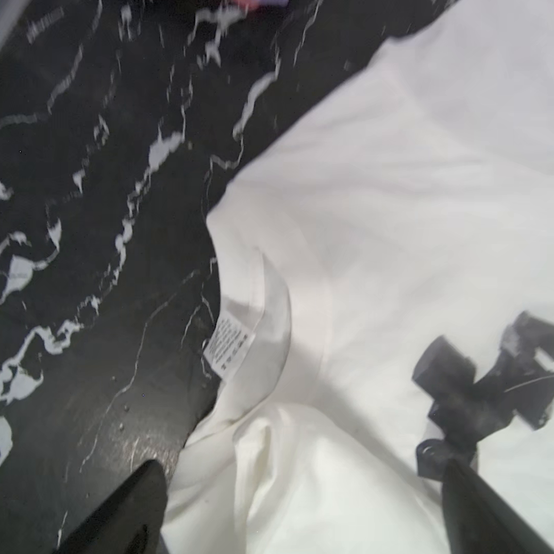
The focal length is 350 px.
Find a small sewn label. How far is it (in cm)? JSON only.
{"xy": [231, 339], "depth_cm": 20.4}
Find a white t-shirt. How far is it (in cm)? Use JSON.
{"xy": [462, 198], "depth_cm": 24.6}
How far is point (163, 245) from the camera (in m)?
0.218
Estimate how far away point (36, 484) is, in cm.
20.3
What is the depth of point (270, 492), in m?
0.159
